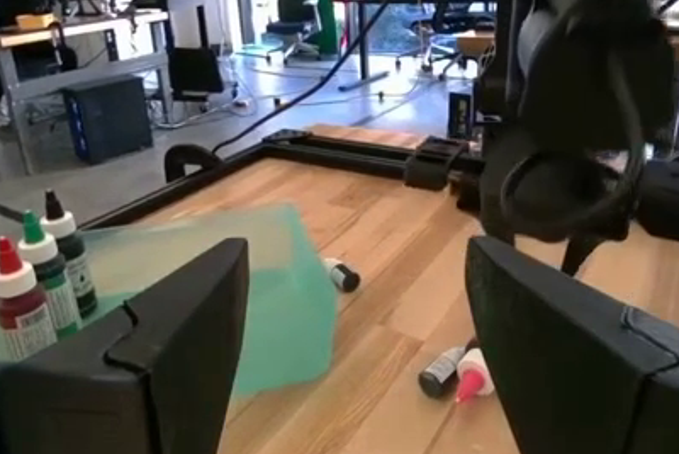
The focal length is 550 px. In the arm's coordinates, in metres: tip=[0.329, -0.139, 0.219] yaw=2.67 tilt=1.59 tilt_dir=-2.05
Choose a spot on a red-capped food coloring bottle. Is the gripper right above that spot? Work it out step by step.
Red-capped food coloring bottle: pixel (22, 310)
Where the gripper would land: below the picture
Error right in the picture: about -0.216 m
Error up in the picture: about 0.236 m
Picture right, in the arm's axes = (cos(yaw), sin(yaw)) = (cos(2.67), sin(2.67)) = (-0.891, 0.454)
Picture up, in the arm's axes = (-sin(yaw), cos(yaw)) = (-0.454, -0.891)
Move = error right * picture right + error up * picture up = -0.216 * (-0.891, 0.454) + 0.236 * (-0.454, -0.891) = (0.085, -0.308) m
Target = tip + move = (0.329, -0.139) + (0.085, -0.308) = (0.414, -0.447) m
Length of the move = sqrt(0.085^2 + (-0.308)^2) = 0.320 m
Lined up (within 0.02 m)? 0.320 >= 0.02, so no
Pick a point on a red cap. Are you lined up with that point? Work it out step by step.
Red cap: pixel (7, 254)
Where the gripper would land: below the picture
Error right in the picture: about -0.224 m
Error up in the picture: about 0.245 m
Picture right, in the arm's axes = (cos(yaw), sin(yaw)) = (cos(2.67), sin(2.67)) = (-0.891, 0.454)
Picture up, in the arm's axes = (-sin(yaw), cos(yaw)) = (-0.454, -0.891)
Move = error right * picture right + error up * picture up = -0.224 * (-0.891, 0.454) + 0.245 * (-0.454, -0.891) = (0.088, -0.320) m
Target = tip + move = (0.329, -0.139) + (0.088, -0.320) = (0.417, -0.459) m
Length of the move = sqrt(0.088^2 + (-0.320)^2) = 0.332 m
Lined up (within 0.02 m)? 0.332 >= 0.02, so no
